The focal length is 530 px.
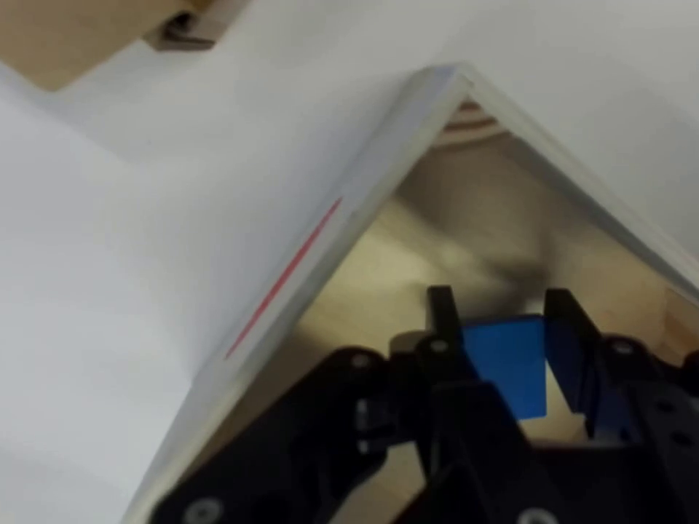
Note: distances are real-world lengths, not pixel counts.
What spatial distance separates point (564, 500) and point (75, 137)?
0.524 ft

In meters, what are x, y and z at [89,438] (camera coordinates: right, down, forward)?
(-0.092, 0.063, 0.199)

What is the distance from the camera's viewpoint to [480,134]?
16.2 centimetres

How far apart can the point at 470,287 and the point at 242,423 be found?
0.311 ft

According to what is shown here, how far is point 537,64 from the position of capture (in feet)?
0.52

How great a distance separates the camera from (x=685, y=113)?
0.16m

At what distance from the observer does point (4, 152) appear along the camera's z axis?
0.17 m

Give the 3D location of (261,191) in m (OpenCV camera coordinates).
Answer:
(-0.027, -0.022, 0.170)

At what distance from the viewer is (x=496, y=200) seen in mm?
169

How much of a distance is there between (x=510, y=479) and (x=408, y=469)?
133mm

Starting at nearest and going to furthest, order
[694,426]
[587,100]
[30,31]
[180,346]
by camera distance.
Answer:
1. [694,426]
2. [30,31]
3. [587,100]
4. [180,346]

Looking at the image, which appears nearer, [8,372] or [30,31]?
[30,31]

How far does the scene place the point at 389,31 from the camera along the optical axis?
6.08 inches

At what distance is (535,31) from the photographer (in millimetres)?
154

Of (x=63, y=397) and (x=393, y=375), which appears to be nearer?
(x=393, y=375)

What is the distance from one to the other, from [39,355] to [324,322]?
0.10m

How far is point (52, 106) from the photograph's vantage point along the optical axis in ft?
0.53

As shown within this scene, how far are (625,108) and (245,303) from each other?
13.8 cm

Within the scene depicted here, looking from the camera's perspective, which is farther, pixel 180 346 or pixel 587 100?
pixel 180 346

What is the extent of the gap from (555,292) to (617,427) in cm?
6.4

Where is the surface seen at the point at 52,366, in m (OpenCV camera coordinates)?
(-0.099, 0.035, 0.190)

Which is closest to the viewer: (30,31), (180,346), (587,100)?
(30,31)

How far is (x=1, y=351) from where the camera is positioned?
0.19 metres
